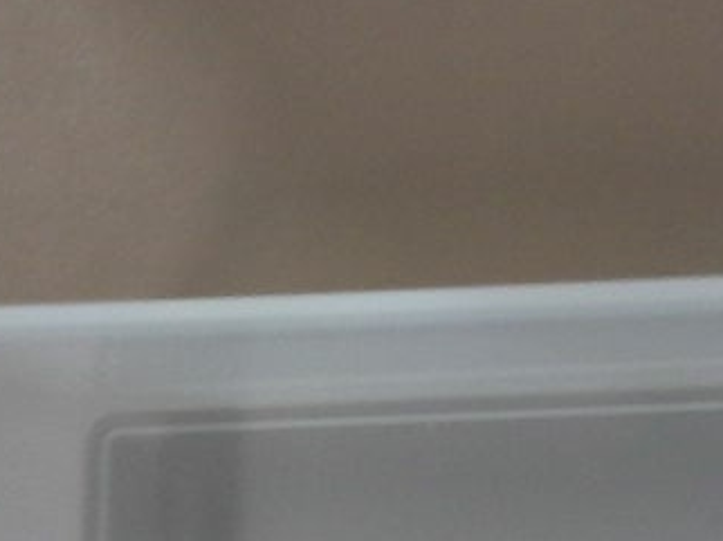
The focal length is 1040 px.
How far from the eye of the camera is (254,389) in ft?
1.00

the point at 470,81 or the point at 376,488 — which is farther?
the point at 470,81

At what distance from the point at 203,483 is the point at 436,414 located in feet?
0.23

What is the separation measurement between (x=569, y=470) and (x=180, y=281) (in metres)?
0.13

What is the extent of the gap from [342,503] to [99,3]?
0.17 m

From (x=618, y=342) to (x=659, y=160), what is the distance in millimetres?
57

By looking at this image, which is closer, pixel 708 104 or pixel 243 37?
pixel 708 104

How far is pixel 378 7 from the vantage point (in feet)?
1.06

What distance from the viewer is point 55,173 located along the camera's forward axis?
33.3 centimetres

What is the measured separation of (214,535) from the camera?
0.983 feet

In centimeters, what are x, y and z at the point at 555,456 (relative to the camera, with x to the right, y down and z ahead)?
(5.4, 5.2, 28.6)

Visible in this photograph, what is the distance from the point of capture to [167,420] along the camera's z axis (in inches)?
12.18

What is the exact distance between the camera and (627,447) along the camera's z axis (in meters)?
0.28

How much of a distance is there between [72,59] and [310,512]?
0.16 m

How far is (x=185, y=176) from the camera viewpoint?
12.76 inches

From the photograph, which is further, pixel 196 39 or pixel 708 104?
pixel 196 39

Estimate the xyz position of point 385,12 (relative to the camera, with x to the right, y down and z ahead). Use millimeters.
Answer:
(7, -78, 323)

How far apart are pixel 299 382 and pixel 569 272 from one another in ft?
0.28

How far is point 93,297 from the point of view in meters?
0.32

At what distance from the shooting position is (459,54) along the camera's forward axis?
31.7 cm

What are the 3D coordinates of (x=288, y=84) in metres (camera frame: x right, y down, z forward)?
(-0.022, -0.056, 0.324)
